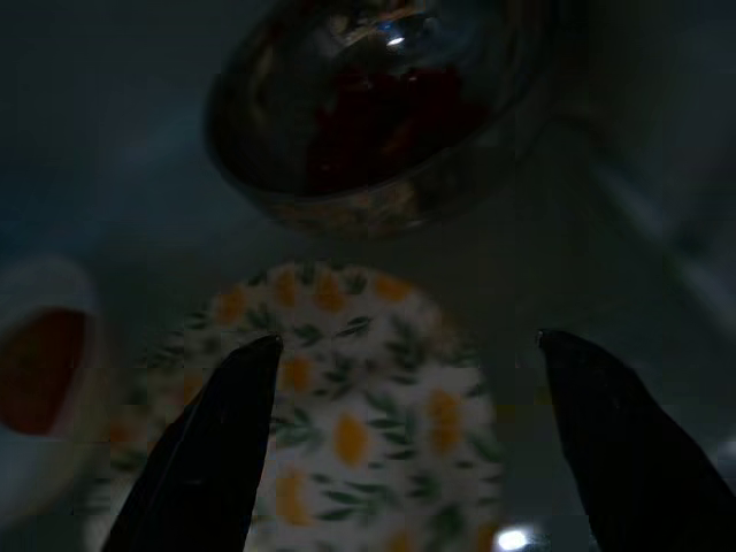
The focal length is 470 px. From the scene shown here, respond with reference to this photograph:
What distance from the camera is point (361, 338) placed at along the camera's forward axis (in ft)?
0.713

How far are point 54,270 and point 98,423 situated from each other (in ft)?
0.325

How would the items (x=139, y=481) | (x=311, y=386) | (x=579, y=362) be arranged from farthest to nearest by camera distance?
(x=311, y=386) > (x=579, y=362) > (x=139, y=481)

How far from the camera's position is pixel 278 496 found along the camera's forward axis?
199 mm

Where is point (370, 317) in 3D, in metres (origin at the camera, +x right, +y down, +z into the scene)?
(0.002, 0.022, 0.219)

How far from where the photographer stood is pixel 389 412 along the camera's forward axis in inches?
7.74

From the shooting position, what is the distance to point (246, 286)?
0.841ft

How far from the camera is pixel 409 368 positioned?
0.201 meters

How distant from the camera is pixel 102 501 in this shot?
224mm

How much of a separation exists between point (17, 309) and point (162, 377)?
99 mm

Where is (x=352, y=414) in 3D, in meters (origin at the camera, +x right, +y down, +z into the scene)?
(-0.006, 0.064, 0.203)

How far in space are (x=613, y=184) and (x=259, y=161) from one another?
0.168m

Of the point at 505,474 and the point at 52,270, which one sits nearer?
the point at 505,474

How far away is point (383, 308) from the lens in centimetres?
21.7

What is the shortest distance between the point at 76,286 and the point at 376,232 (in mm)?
167

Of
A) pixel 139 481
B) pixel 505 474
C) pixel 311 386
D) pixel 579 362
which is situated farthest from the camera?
pixel 311 386

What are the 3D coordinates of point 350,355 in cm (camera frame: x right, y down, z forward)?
(-0.7, 4.0, 21.7)

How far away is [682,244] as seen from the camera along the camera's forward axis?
18.9 cm

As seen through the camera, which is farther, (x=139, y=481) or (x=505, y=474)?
(x=505, y=474)

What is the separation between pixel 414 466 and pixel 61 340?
0.186 metres

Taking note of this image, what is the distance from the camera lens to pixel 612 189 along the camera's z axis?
0.204 meters

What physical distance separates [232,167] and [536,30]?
143 millimetres

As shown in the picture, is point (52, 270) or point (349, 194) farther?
point (52, 270)
